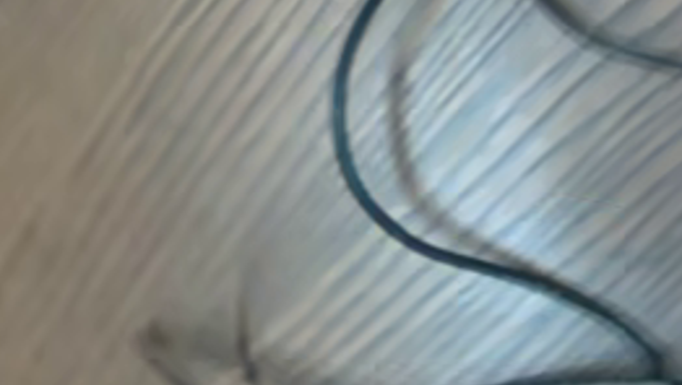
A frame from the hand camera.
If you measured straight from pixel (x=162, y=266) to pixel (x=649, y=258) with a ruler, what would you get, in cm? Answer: 19.9
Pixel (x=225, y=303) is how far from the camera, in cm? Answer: 36.3
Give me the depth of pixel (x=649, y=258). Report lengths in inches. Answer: 12.0
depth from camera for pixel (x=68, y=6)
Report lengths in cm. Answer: 37.5
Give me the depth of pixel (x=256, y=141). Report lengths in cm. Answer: 35.1
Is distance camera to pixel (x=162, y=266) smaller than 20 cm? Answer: nope
